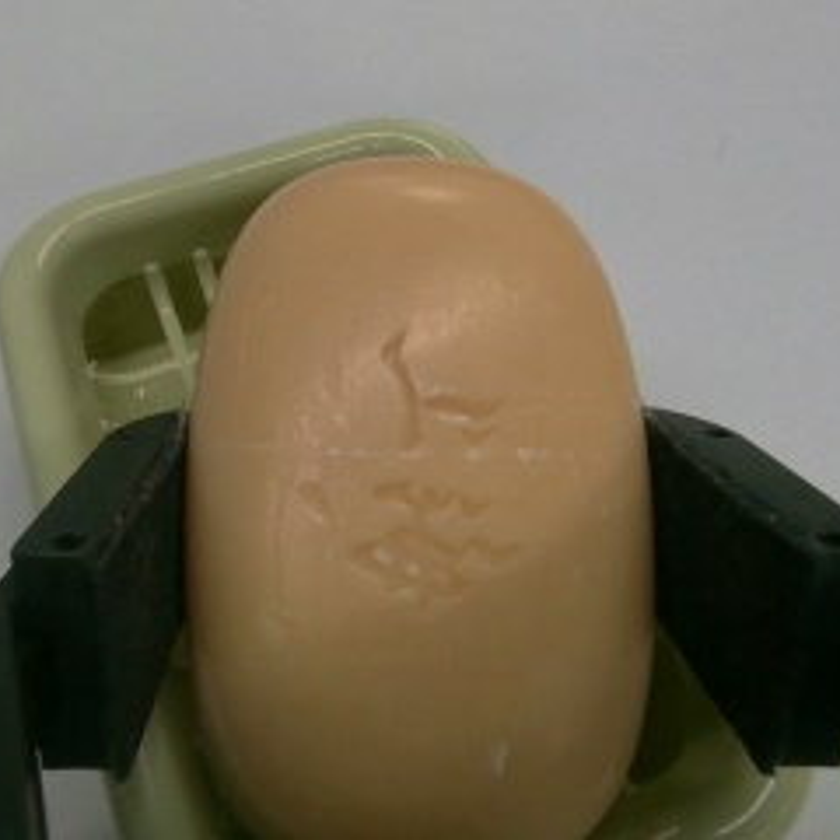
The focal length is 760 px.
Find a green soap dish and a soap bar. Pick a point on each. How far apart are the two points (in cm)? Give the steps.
Green soap dish: pixel (106, 288), depth ≈ 12.7 cm
Soap bar: pixel (421, 624), depth ≈ 7.0 cm
Offset in the image plane ≈ 6.2 cm
Depth offset = 12.7 - 7.0 = 5.7 cm
Total distance = √(offset in the image plane² + depth offset²) = √(6.2² + 5.7²) = 8.4 cm
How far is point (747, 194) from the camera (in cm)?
16.8
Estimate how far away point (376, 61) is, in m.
0.183
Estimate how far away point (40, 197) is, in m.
0.162
